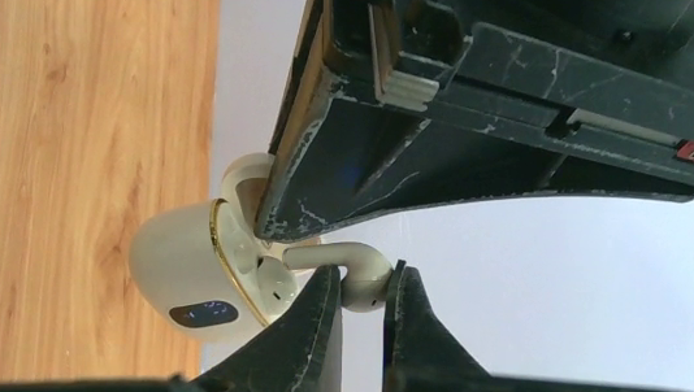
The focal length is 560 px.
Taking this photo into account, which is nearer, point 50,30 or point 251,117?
point 50,30

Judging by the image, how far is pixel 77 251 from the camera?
18.68 inches

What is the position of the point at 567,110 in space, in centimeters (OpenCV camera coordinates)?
(4.5, -1.7, 11.2)

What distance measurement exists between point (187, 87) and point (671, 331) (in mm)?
572

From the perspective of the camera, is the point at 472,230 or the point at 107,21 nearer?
the point at 107,21

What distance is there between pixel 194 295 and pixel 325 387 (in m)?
0.079

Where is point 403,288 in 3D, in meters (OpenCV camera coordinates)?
(0.012, 0.020, 0.120)

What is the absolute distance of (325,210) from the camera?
0.158 meters

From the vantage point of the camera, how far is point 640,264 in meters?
0.538

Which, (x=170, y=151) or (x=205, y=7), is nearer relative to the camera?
(x=170, y=151)

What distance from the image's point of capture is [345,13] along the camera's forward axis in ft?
0.351

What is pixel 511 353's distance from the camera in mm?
555

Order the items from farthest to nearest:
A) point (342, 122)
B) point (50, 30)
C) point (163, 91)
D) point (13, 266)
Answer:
point (163, 91)
point (50, 30)
point (13, 266)
point (342, 122)

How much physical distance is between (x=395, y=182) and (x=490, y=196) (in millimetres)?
25

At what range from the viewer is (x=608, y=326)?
536 millimetres

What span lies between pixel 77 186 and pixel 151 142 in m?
0.113

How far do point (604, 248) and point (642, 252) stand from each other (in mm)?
36

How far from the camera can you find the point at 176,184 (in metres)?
0.614

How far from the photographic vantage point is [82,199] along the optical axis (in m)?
0.482

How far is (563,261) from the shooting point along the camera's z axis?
0.559 meters

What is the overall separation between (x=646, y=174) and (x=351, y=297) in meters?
0.079

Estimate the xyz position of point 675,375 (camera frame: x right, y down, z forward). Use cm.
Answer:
(31.8, 17.4, 51.2)

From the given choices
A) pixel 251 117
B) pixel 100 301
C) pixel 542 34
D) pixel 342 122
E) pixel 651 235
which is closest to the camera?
pixel 542 34
